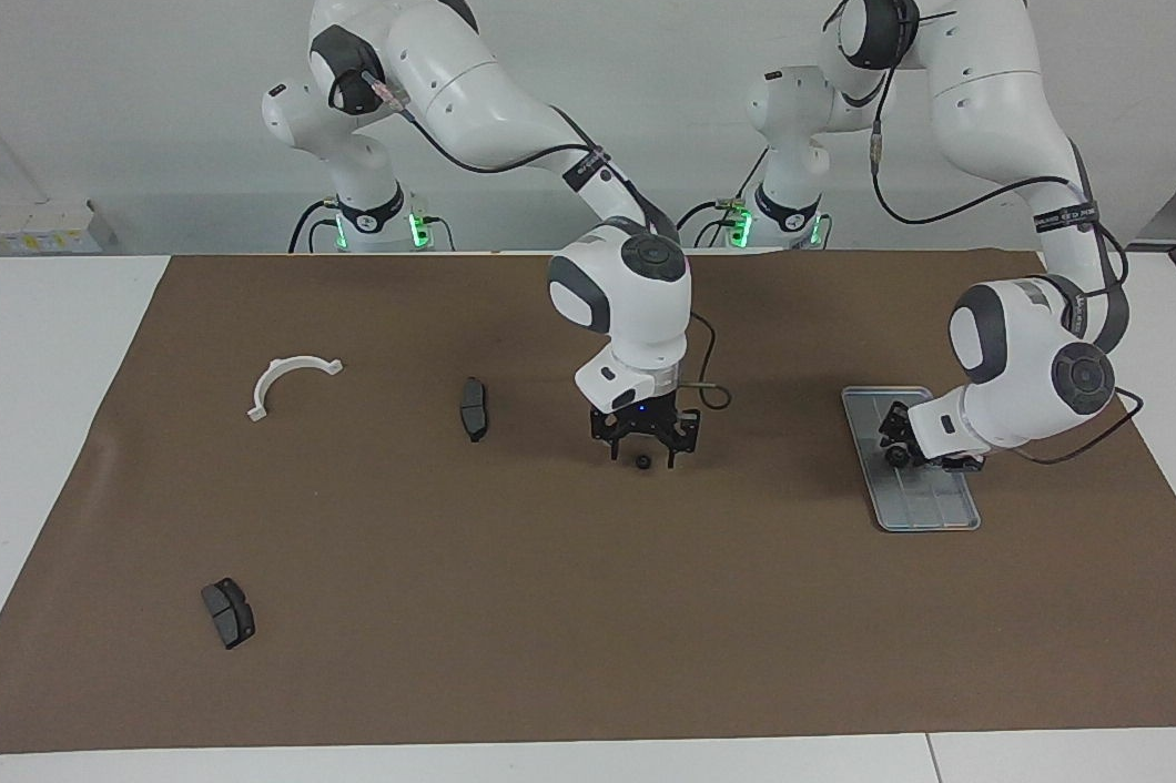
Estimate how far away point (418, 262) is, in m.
1.225
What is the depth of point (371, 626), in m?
0.846
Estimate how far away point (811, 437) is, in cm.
102.0
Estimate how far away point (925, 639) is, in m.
0.850
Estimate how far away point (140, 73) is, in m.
1.586
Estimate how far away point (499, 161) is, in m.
0.799
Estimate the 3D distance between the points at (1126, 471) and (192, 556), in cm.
132.2
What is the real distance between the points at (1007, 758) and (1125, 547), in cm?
36.4
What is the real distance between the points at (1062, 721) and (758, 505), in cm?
42.2
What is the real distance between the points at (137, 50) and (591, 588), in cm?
158.7
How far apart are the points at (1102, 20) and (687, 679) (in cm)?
179.1
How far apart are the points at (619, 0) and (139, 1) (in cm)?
102.8
